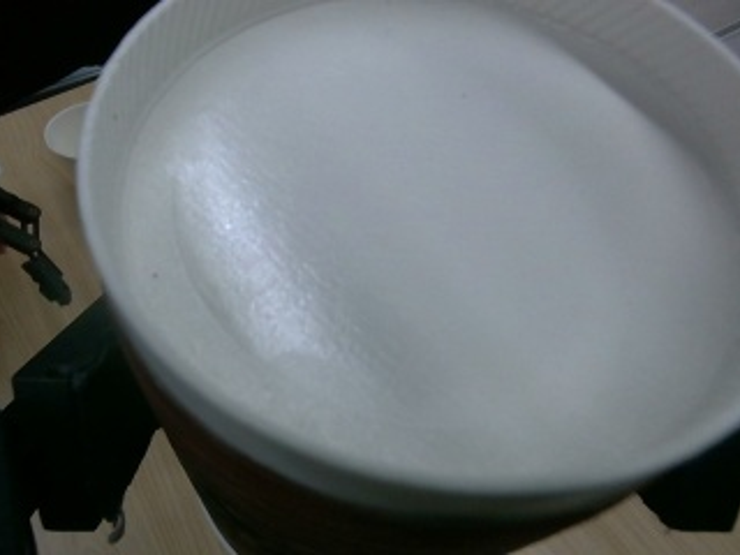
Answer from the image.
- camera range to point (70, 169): 50.9cm
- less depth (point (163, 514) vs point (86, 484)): point (86, 484)
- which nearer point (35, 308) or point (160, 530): point (160, 530)
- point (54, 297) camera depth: 33.0cm
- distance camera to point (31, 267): 32.0cm
